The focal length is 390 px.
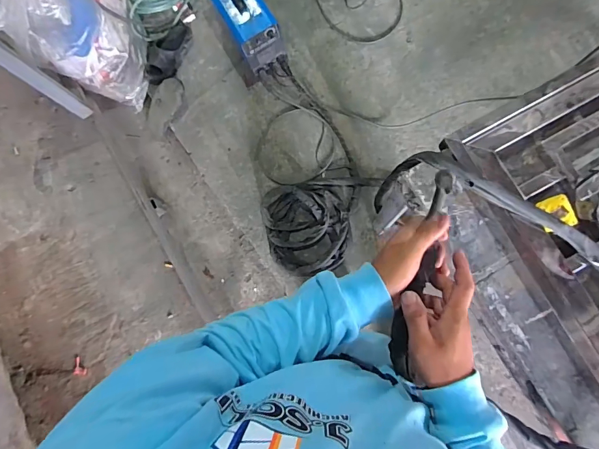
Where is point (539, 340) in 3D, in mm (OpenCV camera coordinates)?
(429, 207, 689)

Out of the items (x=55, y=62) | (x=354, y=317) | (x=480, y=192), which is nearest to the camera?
(x=354, y=317)

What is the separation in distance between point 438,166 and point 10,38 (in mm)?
1328

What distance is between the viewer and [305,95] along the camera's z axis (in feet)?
5.154

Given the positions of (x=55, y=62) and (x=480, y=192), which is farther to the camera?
(x=55, y=62)

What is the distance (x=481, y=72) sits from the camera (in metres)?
1.540

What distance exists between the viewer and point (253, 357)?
42.0 cm

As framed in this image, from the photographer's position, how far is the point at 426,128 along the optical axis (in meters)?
1.520

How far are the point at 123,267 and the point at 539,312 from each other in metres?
1.477

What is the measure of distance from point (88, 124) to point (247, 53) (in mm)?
803

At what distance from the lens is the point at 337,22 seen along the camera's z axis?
1616 millimetres

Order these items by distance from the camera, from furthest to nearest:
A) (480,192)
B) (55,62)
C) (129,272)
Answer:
(129,272) → (55,62) → (480,192)

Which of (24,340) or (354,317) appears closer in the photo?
(354,317)

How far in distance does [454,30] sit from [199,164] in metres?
1.187

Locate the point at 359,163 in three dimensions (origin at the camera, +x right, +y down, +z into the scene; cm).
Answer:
(23.3, -23.4, 149.8)

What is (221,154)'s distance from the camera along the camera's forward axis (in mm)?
1595

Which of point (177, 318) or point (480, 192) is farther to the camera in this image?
point (177, 318)

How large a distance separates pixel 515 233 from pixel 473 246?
79 mm

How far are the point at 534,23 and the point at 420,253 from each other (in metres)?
1.535

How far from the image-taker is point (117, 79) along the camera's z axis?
158.3 cm

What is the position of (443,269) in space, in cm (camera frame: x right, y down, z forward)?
(18.4, 5.8, 49.7)

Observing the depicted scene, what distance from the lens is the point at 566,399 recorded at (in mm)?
668

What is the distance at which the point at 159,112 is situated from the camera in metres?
1.627
